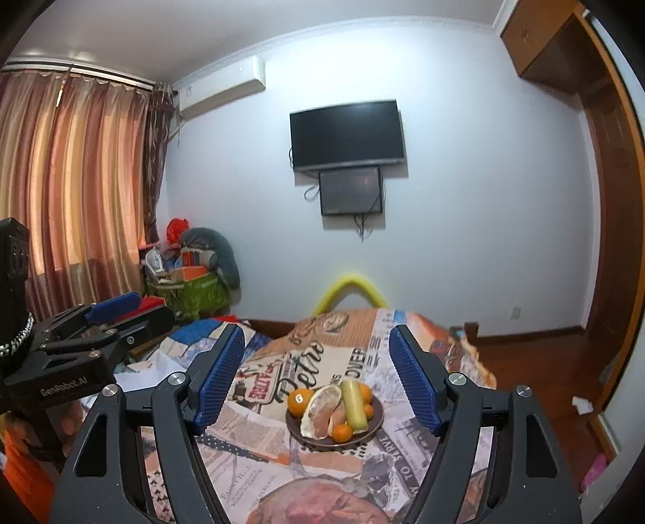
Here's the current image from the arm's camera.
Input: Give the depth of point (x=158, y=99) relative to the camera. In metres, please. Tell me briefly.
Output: That's 1.59 meters.
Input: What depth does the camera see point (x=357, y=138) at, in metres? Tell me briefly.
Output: The depth is 1.41 meters.
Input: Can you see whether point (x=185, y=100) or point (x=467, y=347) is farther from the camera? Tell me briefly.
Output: I think point (x=185, y=100).
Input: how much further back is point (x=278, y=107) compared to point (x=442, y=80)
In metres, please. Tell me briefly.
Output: Close to 0.38 meters.
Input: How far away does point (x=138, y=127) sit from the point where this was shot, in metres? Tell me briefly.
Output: Point (x=138, y=127) sits about 1.56 meters away.
